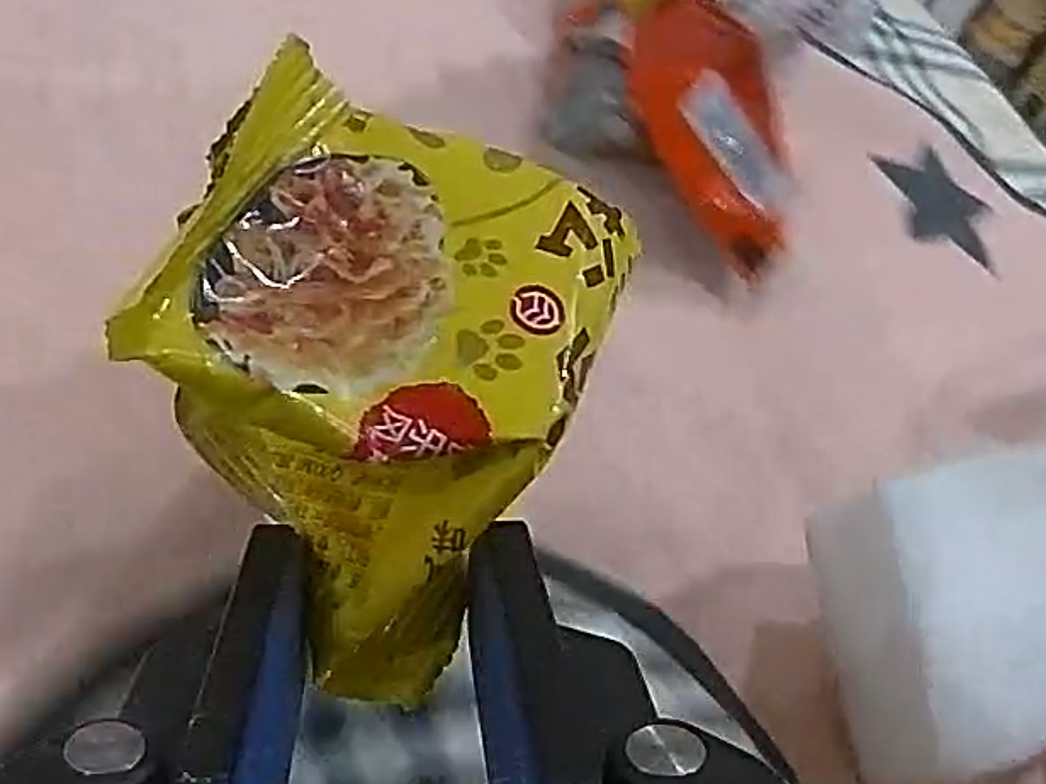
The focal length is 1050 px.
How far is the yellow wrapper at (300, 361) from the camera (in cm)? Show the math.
Actual size: about 4.5 cm
Opposite edges: (140, 280), (533, 481)
Size in pixels = sqrt((533 - 140)^2 + (481 - 280)^2) = 441 px
Distance from the camera = focal length * actual size / size in pixels = 1050 * 4.5 / 441 = 10.7 cm
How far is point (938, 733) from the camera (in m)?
0.12
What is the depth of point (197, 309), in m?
0.10
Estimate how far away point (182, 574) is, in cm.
13.9
